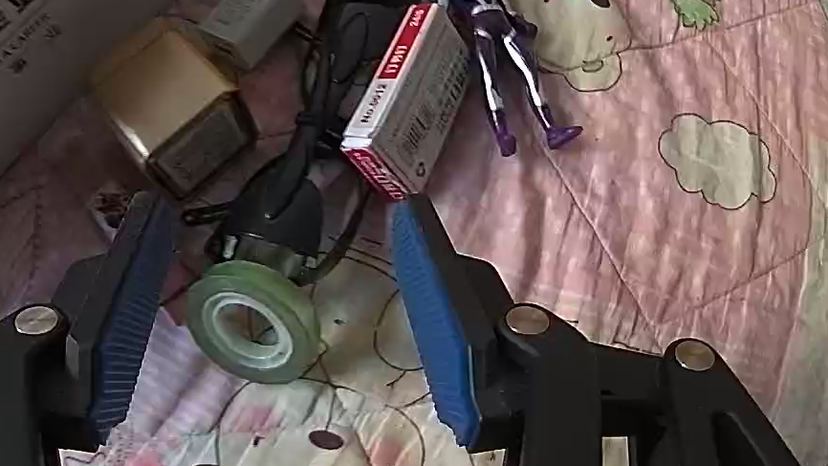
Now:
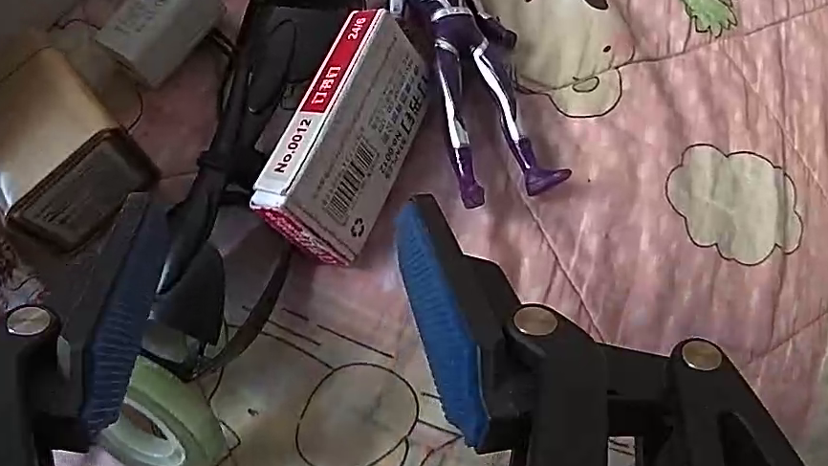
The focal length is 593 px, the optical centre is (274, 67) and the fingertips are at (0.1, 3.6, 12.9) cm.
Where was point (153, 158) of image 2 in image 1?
[255, 121]
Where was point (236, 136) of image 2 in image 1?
[325, 101]
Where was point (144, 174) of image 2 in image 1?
[247, 135]
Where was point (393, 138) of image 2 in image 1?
[445, 103]
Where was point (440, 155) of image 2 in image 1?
[481, 116]
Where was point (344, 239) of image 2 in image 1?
[411, 178]
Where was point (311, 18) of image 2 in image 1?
[378, 12]
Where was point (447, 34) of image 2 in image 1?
[484, 25]
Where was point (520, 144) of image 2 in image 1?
[542, 108]
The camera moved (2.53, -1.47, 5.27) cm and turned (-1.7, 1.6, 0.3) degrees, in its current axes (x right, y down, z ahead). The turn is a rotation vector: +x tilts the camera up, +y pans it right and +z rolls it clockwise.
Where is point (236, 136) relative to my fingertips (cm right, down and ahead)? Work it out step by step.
In image 1: (325, 101)
Lens distortion: small
Without the rotation = (325, 101) rotated by (1.7, -1.6, -0.3) degrees = (308, 83)
Disparity in x = 308 - 236 = 72 px
Pixels from centre = 308 - 274 = 34 px
Depth = (focal length × move right - pixels from centre × move ahead) / disparity = (593 × 2.53 - 34 × 5.27) / 72 = (1500.29 - 179.18) / 72 = 1321.11 / 72 = 18.3 cm
Right of the camera = (x - centre x) × depth / focal length = (236 - 274) × 18.3 / 593 = -1.2 cm
Down from the camera = (y - centre y) × depth / focal length = (136 - 67) × 18.3 / 593 = 2.1 cm
From the fingertips = (right, down, depth) - fingertips = (-1.2, 2.1, 18.3) - (0.1, 3.6, 12.9) = (-1.3, -1.5, 5.4) cm
Would the fingertips close on that exact spot? no
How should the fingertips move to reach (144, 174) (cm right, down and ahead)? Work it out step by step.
In image 1: (247, 135)
Lens distortion: small
Without the rotation = (247, 135) rotated by (1.7, -1.6, -0.3) degrees = (231, 118)
Disparity in x = 231 - 144 = 87 px
Pixels from centre = 231 - 274 = -43 px
Depth = (focal length × move right - pixels from centre × move ahead) / disparity = (593 × 2.53 - (-43) × 5.27) / 87 = (1500.29 - (-226.61)) / 87 = 1726.9 / 87 = 19.8 cm
Right of the camera ≈ -4.5 cm
Down from the camera ≈ 3.7 cm
From the fingertips = (right, down, depth) - fingertips = (-4.5, 3.7, 19.8) - (0.1, 3.6, 12.9) = (-4.6, 0.1, 6.9) cm
Would the fingertips close on that exact spot? no
